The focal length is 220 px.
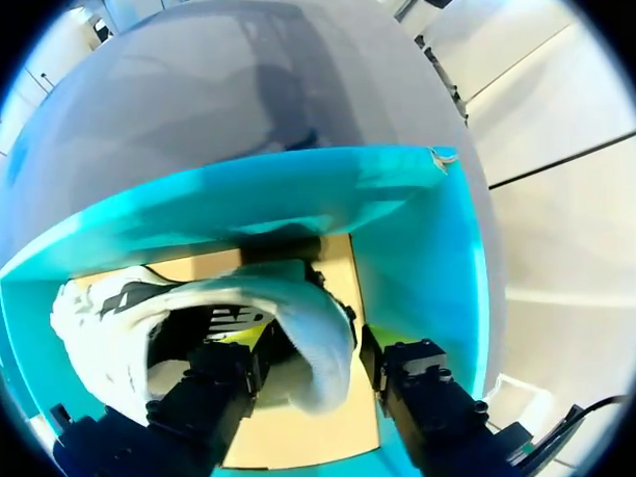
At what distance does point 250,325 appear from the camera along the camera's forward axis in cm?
13.6

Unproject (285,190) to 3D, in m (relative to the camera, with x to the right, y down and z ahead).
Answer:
(-0.010, -0.015, 0.068)

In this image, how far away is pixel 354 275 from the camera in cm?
19.4

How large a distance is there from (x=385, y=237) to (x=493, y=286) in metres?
0.236

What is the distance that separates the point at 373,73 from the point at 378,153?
0.273 metres

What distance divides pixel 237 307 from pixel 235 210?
84 mm

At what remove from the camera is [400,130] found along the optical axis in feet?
0.743

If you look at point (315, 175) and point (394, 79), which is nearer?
point (315, 175)

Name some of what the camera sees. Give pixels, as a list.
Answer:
- white shoe (113, 330)

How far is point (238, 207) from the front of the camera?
75 millimetres

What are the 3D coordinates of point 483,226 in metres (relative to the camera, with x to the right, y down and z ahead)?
(0.224, -0.018, 0.235)

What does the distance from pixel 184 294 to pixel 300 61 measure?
291 millimetres

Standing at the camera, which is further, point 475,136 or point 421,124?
point 475,136

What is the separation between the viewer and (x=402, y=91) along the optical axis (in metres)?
0.237

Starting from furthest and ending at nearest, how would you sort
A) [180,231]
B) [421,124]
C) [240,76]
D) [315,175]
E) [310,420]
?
[421,124] > [240,76] > [310,420] > [180,231] > [315,175]

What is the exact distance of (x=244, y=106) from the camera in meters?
0.200

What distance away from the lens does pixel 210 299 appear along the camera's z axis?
0.091 meters

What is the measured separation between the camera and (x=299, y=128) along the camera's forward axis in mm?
207
